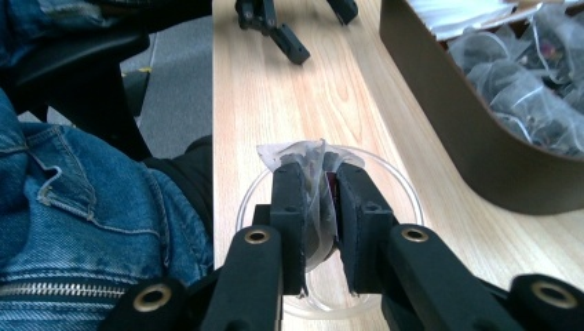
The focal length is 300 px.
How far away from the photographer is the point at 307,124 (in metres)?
0.265

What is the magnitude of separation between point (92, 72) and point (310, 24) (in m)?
0.258

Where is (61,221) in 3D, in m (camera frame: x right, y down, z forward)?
(-0.147, 0.036, 0.190)

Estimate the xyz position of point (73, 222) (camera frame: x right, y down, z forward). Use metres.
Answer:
(-0.143, 0.038, 0.195)

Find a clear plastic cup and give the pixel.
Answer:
[398,186]

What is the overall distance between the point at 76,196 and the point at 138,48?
21.4 cm

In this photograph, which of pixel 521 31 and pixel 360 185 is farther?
pixel 521 31

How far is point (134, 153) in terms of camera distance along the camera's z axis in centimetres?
47.8

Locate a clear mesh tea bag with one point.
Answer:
[303,156]

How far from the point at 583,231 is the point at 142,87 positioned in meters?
1.540

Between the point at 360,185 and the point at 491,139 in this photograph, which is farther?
the point at 491,139

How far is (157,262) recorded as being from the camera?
0.224m

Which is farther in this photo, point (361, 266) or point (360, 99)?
point (360, 99)

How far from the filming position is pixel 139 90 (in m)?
1.379

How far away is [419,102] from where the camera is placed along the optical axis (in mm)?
253

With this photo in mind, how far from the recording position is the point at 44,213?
0.611ft

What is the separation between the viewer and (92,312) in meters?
0.173

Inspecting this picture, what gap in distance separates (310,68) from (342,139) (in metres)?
0.098

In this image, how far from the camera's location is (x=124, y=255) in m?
0.203
